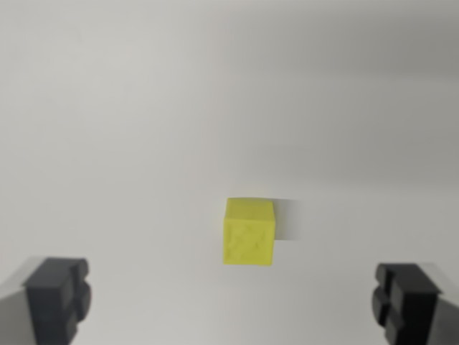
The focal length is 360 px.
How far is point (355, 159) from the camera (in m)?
0.41
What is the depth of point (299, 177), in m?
0.42
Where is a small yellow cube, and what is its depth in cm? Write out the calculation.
Pixel: (249, 226)
Opposite edges: (249, 198), (249, 264)
Apparent size = 264 - 198 = 66 px
True size ~ 7.6 cm
Distance = focal length * true size / apparent size = 360 * 7.6 / 66 = 41.5 cm
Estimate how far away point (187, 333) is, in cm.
49.8
